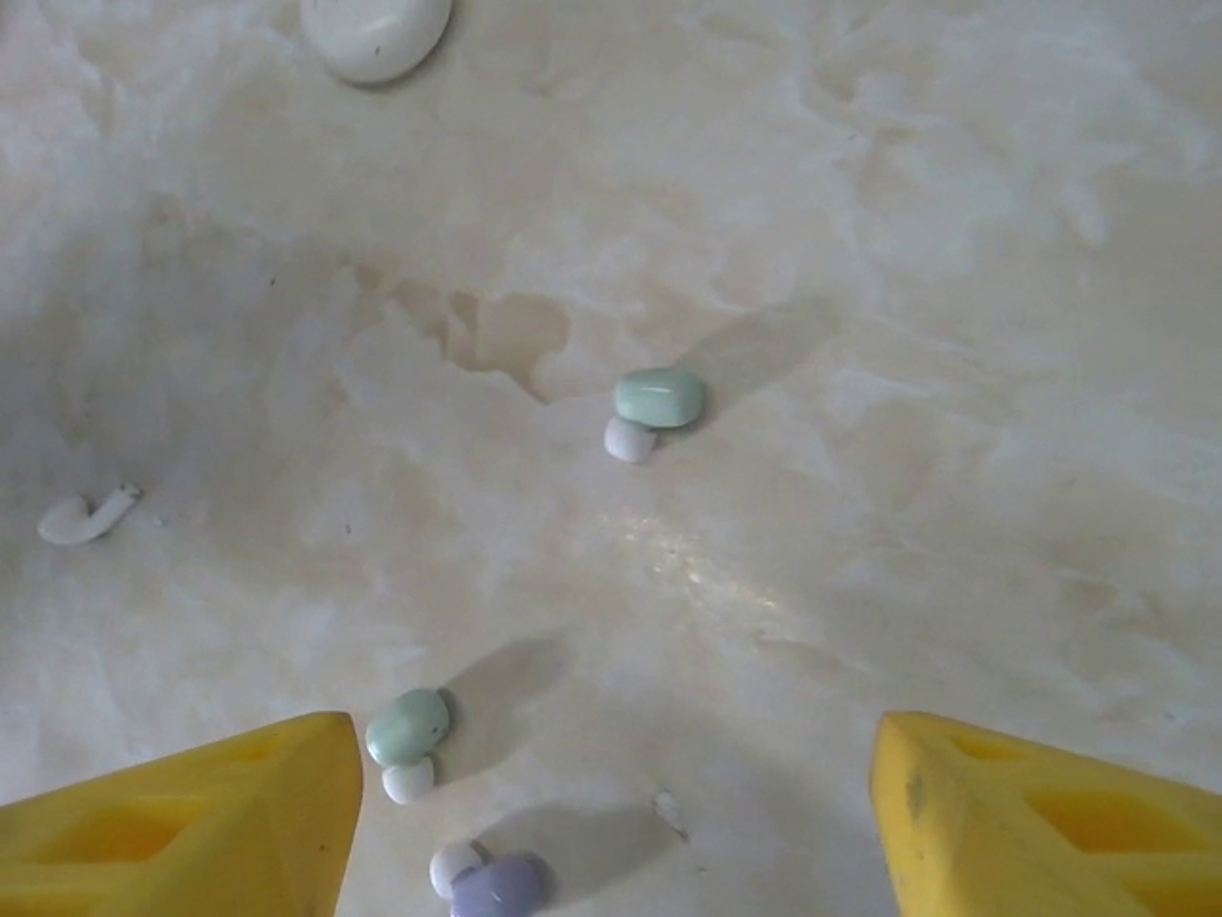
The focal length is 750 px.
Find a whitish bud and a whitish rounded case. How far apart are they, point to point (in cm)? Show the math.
Whitish bud: pixel (77, 518), depth ≈ 24.0 cm
Whitish rounded case: pixel (377, 29), depth ≈ 22.2 cm
Offset in the image plane ≈ 18.0 cm
Depth offset = 24.0 − 22.2 = 1.8 cm
Straight-line distance = √(offset in the image plane² + depth offset²) = √(18.0² + 1.8²) = 18.1 cm
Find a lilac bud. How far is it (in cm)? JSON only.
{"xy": [501, 885], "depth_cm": 17.1}
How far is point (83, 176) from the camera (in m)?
0.278
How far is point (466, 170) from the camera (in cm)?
22.4
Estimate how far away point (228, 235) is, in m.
0.249
